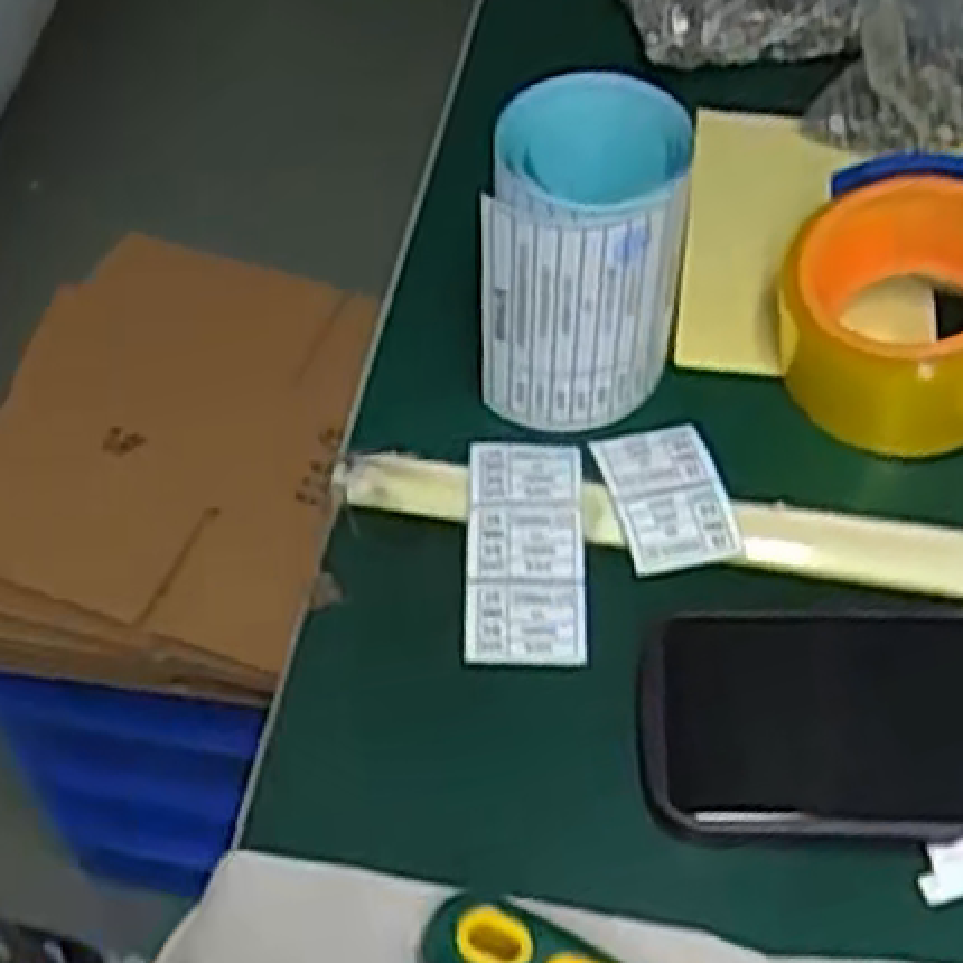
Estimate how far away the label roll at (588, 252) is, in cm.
53.7
